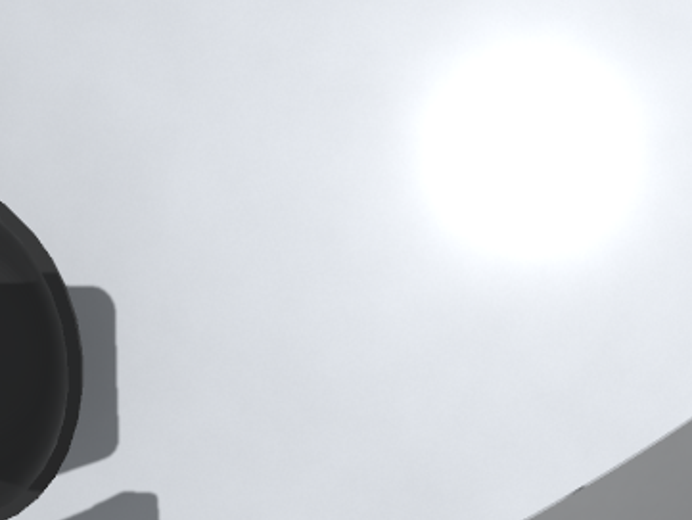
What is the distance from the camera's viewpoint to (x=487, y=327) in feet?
0.507

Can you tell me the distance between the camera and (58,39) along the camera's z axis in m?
0.149

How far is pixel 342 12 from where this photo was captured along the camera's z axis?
0.151m

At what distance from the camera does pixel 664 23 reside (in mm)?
153

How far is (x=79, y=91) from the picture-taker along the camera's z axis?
150 millimetres
